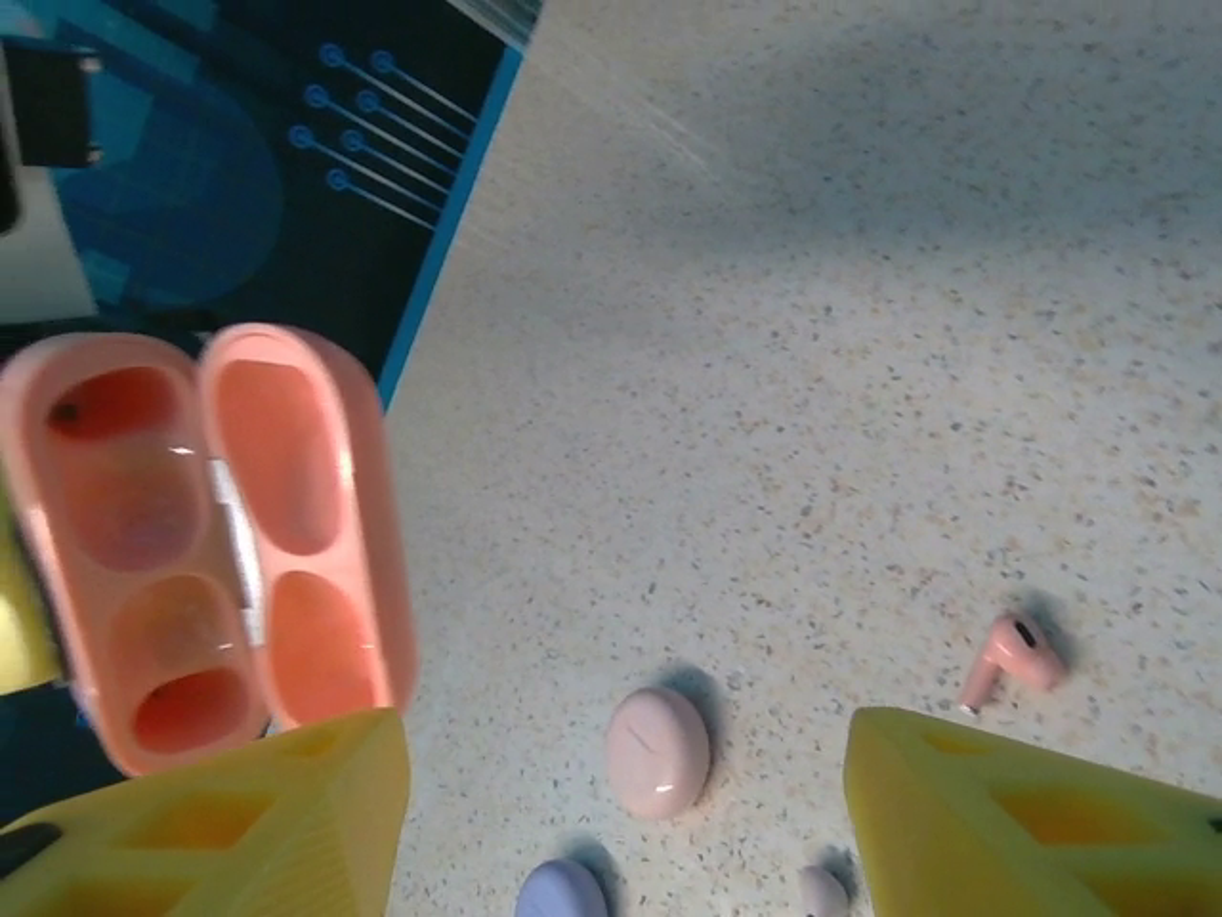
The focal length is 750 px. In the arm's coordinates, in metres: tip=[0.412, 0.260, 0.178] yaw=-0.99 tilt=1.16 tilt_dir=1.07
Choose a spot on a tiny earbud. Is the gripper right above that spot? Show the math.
Tiny earbud: pixel (1016, 650)
Going straight down, the gripper lands at: (1093, 796)
Offset right in the image ≈ -0.006 m
Offset up in the image ≈ 0.037 m
Image right, in the arm's axes = (cos(yaw), sin(yaw)) = (cos(-0.99), sin(-0.99)) = (0.549, -0.836)
Image up, in the arm's axes = (-sin(yaw), cos(yaw)) = (0.836, 0.549)
Move = offset right × image right + offset up × image up = -0.006 × (0.549, -0.836) + 0.037 × (0.836, 0.549) = (0.028, 0.025) m
New position = tip + move = (0.412, 0.260) + (0.028, 0.025) = (0.440, 0.285) m
Length of the move = √(0.028² + 0.025²) = 0.038 m
Lined up (within 0.02 m)? 0.038 ≥ 0.02, so no
